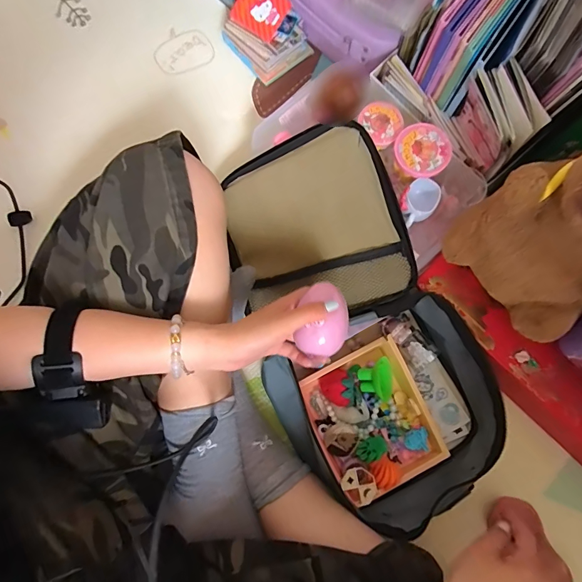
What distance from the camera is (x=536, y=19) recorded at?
1.348 ft

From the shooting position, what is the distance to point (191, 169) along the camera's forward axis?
385 mm

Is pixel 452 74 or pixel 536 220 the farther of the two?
pixel 452 74

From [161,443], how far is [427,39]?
1.834 feet

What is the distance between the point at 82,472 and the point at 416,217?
17.78 inches

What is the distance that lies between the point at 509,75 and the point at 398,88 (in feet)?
0.476

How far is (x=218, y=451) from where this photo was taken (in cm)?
42.5

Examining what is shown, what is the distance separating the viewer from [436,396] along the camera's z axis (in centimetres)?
52.7

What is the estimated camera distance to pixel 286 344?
438mm

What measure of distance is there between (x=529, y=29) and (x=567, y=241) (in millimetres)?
235

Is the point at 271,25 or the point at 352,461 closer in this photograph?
the point at 352,461

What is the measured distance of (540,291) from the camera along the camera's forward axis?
40.1cm

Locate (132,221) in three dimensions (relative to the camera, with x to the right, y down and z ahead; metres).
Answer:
(-0.146, -0.064, 0.361)

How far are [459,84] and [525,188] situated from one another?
0.607 ft

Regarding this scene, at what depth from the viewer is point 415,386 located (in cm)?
51.7

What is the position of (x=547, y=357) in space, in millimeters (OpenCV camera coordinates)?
(307, 79, 469)

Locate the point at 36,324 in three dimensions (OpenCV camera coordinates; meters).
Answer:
(-0.209, 0.028, 0.323)

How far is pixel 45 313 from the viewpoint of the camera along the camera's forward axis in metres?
0.331

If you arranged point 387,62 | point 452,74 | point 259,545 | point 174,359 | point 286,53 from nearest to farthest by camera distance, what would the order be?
1. point 174,359
2. point 259,545
3. point 452,74
4. point 387,62
5. point 286,53

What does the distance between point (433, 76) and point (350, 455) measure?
0.485 meters

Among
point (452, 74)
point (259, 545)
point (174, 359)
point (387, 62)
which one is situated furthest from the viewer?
point (387, 62)

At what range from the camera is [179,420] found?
16.47 inches

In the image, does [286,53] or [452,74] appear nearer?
[452,74]
